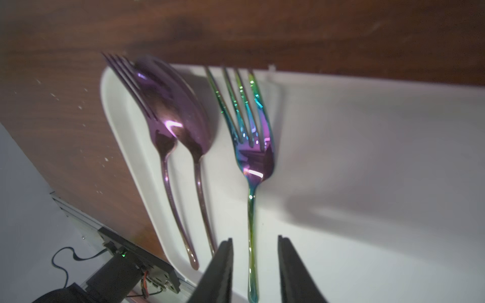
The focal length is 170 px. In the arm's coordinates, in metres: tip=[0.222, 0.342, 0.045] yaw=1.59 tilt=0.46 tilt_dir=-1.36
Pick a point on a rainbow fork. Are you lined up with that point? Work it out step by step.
Rainbow fork: pixel (255, 152)
Going straight down, the gripper lands at: (262, 219)
Offset right in the picture ~ -0.005 m
Offset up in the picture ~ 0.048 m
Picture right, in the arm's axes = (cos(yaw), sin(yaw)) = (cos(1.59), sin(1.59)) = (-0.019, 1.000)
Picture up, in the arm's axes = (-sin(yaw), cos(yaw)) = (-1.000, -0.019)
Move = offset right * picture right + offset up * picture up = -0.005 * (-0.019, 1.000) + 0.048 * (-1.000, -0.019) = (-0.048, -0.006) m
Target = tip + move = (0.222, 0.342) + (-0.048, -0.006) = (0.174, 0.336) m
Distance to move = sqrt((-0.048)**2 + (-0.006)**2) = 0.048 m
Lined up (within 0.02 m)? 0.048 >= 0.02, so no
